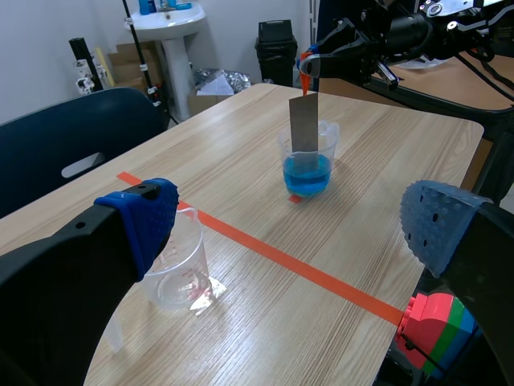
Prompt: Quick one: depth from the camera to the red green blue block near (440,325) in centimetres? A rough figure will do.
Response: around 30 cm

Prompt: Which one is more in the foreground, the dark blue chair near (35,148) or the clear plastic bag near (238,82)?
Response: the dark blue chair

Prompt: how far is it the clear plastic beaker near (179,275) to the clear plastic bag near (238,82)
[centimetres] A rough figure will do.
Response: around 220 cm

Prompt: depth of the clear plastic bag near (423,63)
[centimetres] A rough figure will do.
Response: around 94 cm

